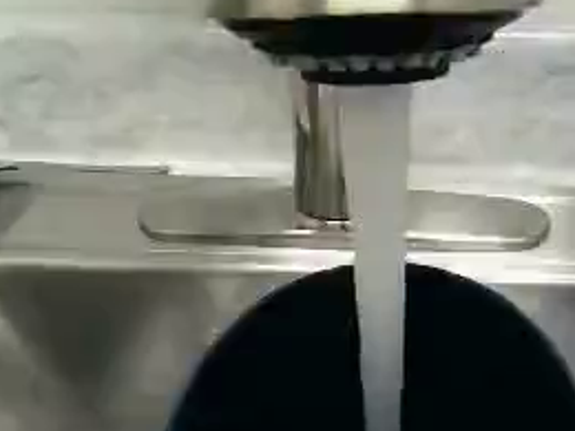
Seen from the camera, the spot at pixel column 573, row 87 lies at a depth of 35.4 cm.
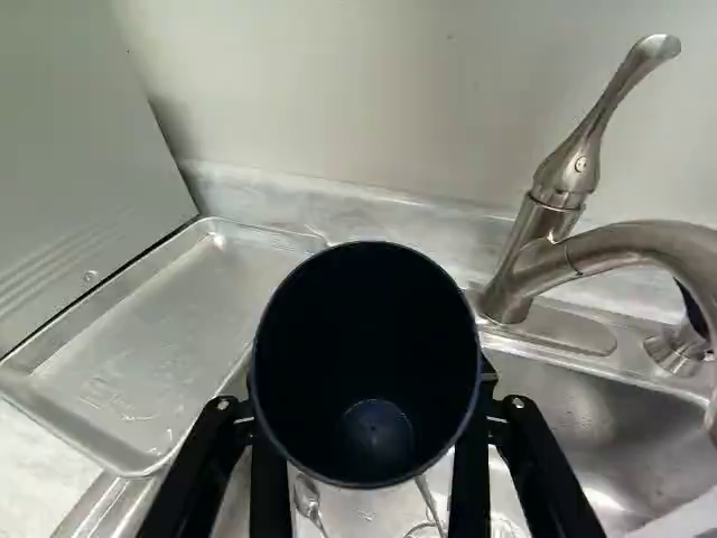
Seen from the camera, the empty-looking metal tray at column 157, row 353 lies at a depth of 29.0 cm.
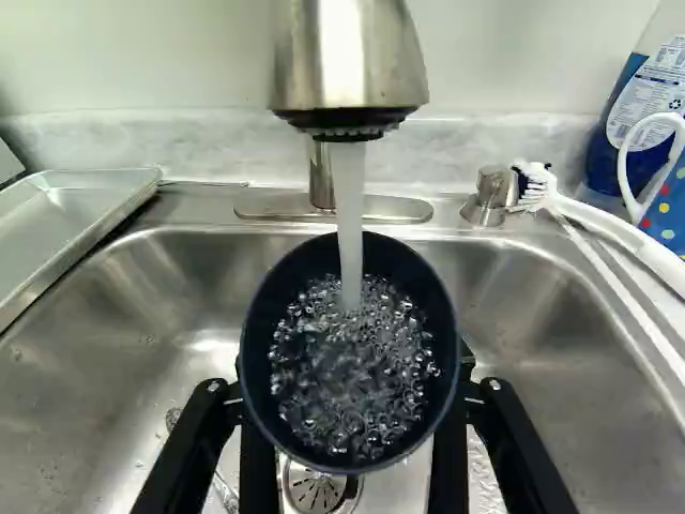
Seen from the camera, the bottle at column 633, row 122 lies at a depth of 27.2 cm.
